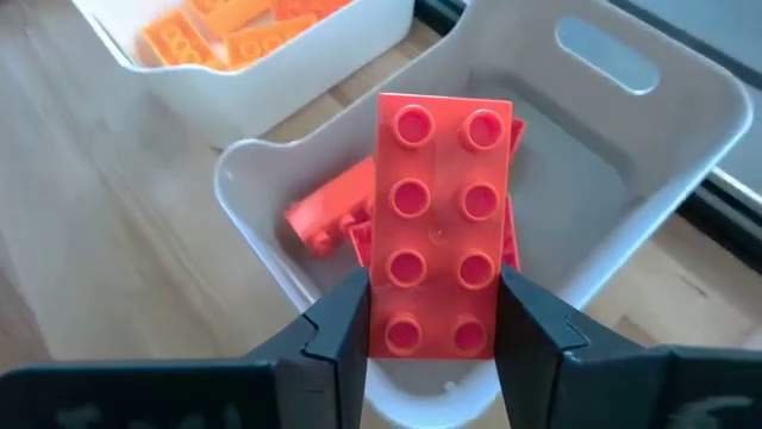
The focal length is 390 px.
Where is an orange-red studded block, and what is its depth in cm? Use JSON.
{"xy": [438, 227], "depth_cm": 8.8}
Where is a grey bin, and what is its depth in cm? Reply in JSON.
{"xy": [595, 203], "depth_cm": 22.5}
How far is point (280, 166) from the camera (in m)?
0.188
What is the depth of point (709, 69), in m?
0.165
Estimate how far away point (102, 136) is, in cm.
26.6
